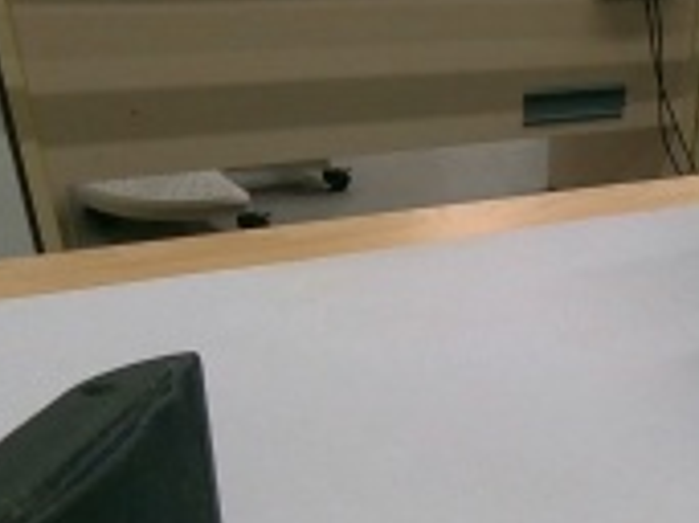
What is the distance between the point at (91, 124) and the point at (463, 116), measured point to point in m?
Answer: ~0.59 m
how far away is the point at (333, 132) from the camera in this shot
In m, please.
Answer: ~1.53 m
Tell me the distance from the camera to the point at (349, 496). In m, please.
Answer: ~0.27 m
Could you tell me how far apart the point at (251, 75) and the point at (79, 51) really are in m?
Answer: ~0.24 m
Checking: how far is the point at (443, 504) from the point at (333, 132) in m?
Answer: ~1.30 m
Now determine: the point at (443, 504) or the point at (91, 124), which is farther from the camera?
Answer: The point at (91, 124)
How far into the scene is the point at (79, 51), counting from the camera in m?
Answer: ~1.38 m
